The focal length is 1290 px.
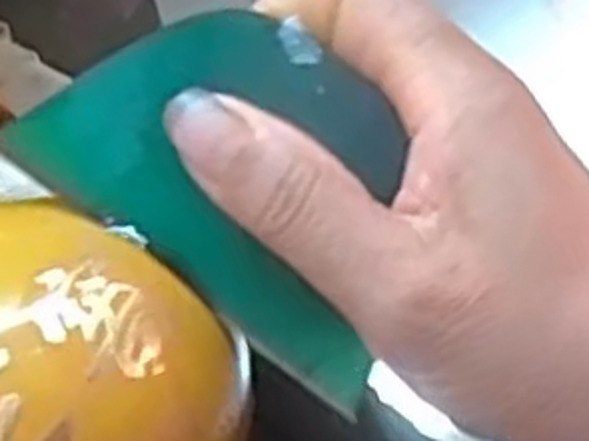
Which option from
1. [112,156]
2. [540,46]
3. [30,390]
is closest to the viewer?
[30,390]

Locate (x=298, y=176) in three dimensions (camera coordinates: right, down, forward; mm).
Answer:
(1, -9, 255)

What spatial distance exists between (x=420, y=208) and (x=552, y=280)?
31mm

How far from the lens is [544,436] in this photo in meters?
0.253

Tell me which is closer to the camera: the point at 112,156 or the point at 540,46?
the point at 112,156

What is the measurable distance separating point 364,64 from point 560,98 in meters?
0.161

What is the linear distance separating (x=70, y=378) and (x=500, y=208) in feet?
0.287

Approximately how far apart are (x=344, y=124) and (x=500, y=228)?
0.043m

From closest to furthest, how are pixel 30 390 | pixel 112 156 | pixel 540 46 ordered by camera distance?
pixel 30 390
pixel 112 156
pixel 540 46

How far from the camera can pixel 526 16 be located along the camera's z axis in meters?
0.437

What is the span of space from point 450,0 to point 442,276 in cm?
21.8

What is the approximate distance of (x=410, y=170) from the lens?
0.264 metres

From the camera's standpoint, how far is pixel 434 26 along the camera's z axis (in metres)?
0.270

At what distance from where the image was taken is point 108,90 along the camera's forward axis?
0.880 feet

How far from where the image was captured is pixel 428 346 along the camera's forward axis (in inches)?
9.69

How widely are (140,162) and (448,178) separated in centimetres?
6.3

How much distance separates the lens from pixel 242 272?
27.0 centimetres

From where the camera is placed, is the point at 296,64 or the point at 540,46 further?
the point at 540,46

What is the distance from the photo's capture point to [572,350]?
0.245 meters

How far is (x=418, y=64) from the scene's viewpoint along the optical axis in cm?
26.7

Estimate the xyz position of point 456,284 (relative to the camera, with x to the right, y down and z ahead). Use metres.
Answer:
(0.031, 0.012, 0.246)

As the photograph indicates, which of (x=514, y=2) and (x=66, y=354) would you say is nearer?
(x=66, y=354)

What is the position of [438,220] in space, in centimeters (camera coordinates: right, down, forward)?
(2.9, 0.0, 25.9)
